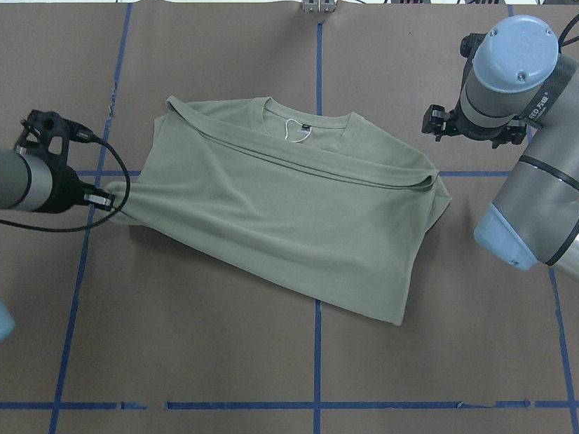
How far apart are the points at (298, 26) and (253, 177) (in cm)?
37.1
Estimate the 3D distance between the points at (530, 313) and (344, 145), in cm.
43.7
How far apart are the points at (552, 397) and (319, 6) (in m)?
0.853
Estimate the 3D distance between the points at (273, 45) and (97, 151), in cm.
40.1
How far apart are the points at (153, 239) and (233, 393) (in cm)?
29.9
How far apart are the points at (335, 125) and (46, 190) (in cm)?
50.3
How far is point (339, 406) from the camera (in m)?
0.760
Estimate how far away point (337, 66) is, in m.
0.986
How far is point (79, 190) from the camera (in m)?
0.687
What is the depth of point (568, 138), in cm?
50.8
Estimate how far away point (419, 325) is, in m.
0.802
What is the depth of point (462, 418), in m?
0.755
